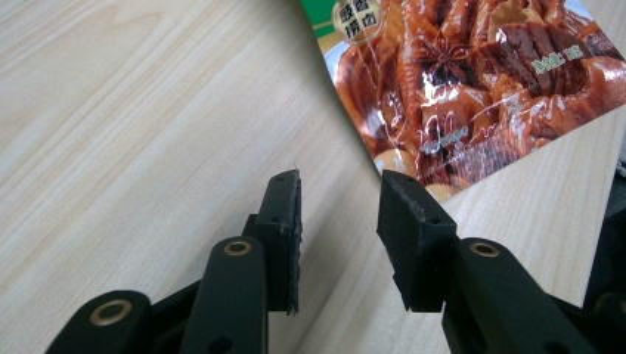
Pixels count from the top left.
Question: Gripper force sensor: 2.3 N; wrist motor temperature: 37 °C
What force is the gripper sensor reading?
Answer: 2.3 N

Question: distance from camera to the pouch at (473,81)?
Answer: 6.0in

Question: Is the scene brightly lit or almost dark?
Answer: The scene is well lit, with shiny reflections on the glossy packaging.

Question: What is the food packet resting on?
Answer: The food packet is resting on a pale wood-grain tabletop.

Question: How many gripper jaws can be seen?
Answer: Two gripper jaws can be seen.

